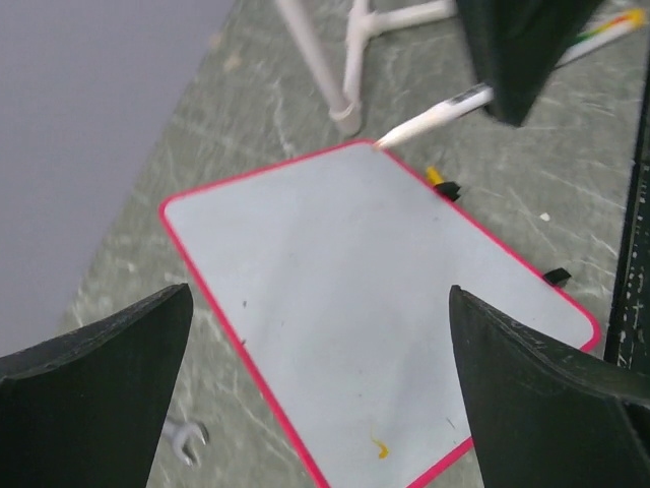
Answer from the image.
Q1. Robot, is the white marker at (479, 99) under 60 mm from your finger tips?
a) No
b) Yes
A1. a)

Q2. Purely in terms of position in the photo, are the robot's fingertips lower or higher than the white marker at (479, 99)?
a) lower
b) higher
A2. a)

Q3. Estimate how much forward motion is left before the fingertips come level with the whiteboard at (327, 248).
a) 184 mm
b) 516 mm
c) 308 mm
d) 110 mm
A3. a)

